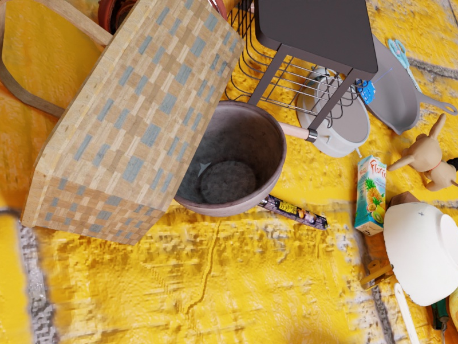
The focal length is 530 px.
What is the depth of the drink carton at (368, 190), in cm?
80.7
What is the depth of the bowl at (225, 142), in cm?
58.8
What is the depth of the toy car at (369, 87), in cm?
86.3
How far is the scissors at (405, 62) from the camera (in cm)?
108.4
